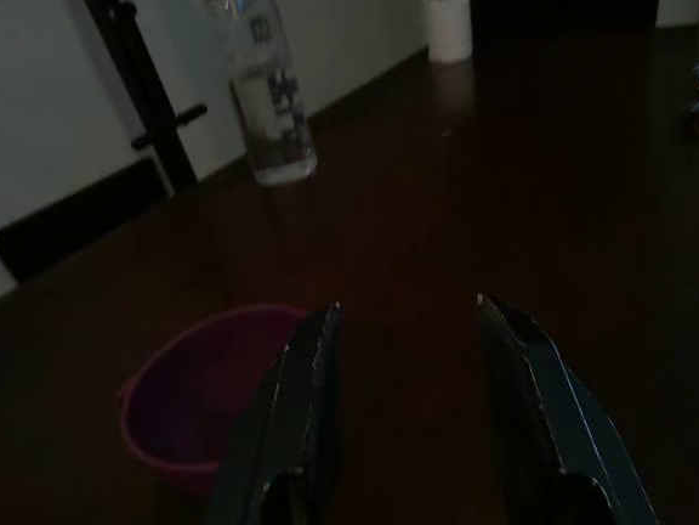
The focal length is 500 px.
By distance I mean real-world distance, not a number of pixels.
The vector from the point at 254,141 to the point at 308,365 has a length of 46.6 centimeters.
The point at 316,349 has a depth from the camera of 9.0 centimeters.
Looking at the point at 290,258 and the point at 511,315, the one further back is the point at 290,258.
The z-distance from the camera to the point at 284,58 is 49.7 centimeters.
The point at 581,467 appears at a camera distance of 6.5 centimeters.
